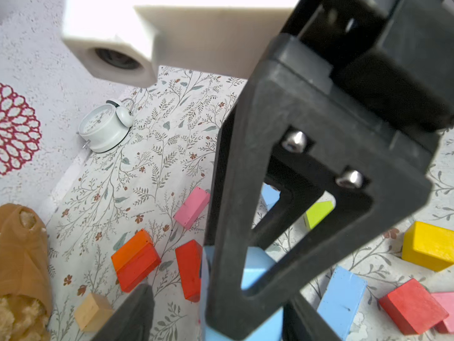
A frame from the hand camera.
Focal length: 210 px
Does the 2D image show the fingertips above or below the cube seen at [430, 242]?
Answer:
below
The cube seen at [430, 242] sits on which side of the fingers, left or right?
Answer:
right
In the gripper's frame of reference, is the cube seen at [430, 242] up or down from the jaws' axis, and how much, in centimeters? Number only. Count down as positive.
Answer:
5.6
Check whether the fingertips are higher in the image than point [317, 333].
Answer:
yes
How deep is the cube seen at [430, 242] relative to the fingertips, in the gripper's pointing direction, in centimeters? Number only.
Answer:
8.8
